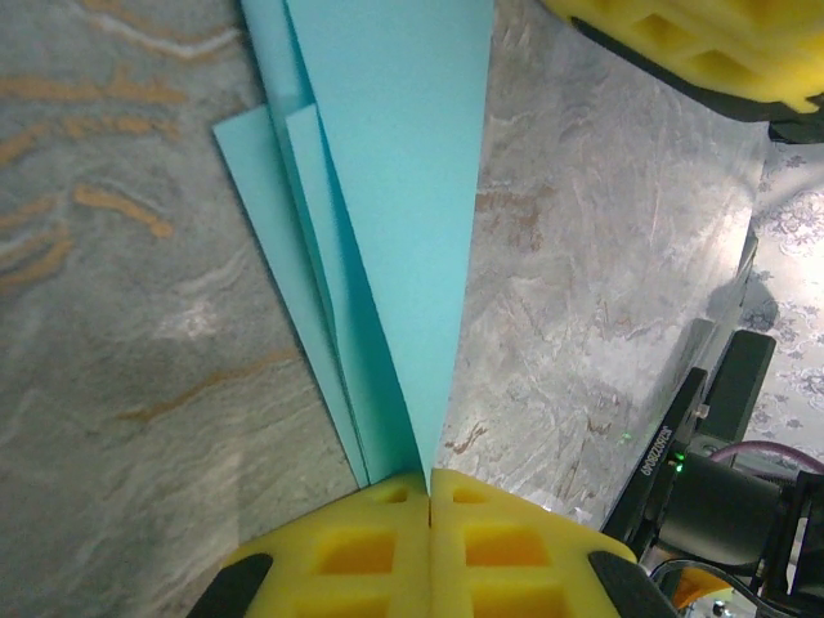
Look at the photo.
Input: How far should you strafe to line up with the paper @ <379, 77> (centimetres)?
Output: 0.6 left
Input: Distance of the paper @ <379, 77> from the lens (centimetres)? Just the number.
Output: 6.1
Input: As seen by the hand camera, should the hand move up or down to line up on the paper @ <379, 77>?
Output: up
